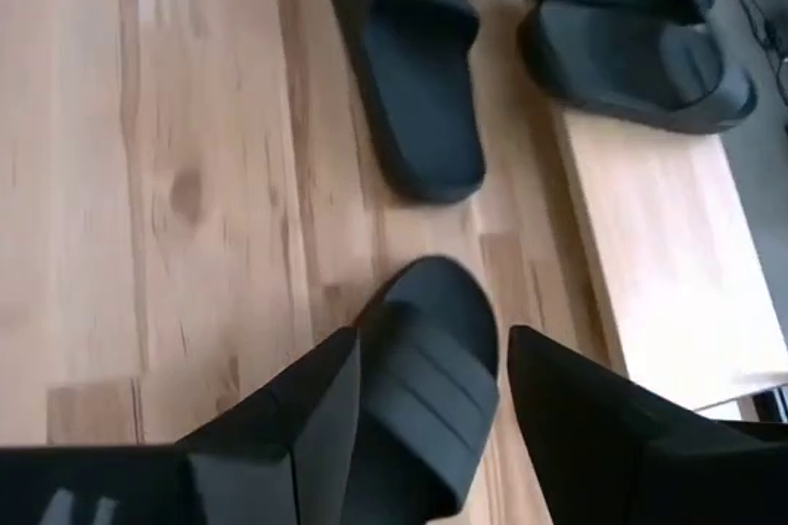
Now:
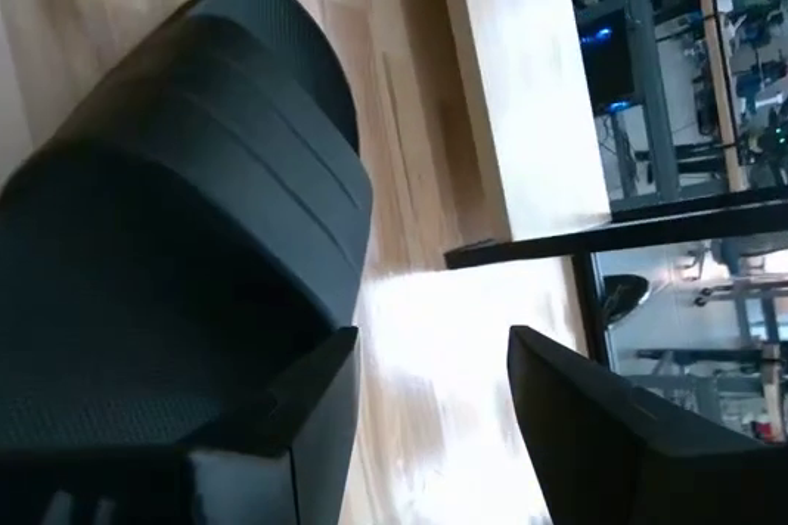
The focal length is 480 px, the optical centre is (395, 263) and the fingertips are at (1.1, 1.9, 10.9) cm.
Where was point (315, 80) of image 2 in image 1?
[466, 319]
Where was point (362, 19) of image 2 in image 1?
[513, 241]
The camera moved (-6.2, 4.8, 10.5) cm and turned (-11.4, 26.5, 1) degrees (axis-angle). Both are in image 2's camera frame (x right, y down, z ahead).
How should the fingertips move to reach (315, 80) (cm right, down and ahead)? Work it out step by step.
Same point in image 1: (466, 319)
Lens distortion: small
With the camera's turn undone = (466, 319) rotated by (11.4, -26.5, -1) degrees = (238, 222)
Parallax in y = 222 − 80 = 142 px
Pixels from centre = 222 − 263 = -41 px
Depth = (focal length × move down − pixels from centre × move ahead) / parallax = (480 × 4.8 − (-41) × 10.5) / 142 = (2304 − (-430.5)) / 142 = 2734.5 / 142 = 19.3 cm
Right of the camera = (x − centre x) × depth / focal length = (315 − 395) × 19.3 / 480 = -3.2 cm
Down from the camera = (y − centre y) × depth / focal length = (80 − 263) × 19.3 / 480 = -7.4 cm
Offset = (right, down, depth) − fingertips = (-3.2, -7.4, 19.3) − (1.1, 1.9, 10.9) = (-4.3, -9.3, 8.4) cm
Is that point where the fingertips would close? no
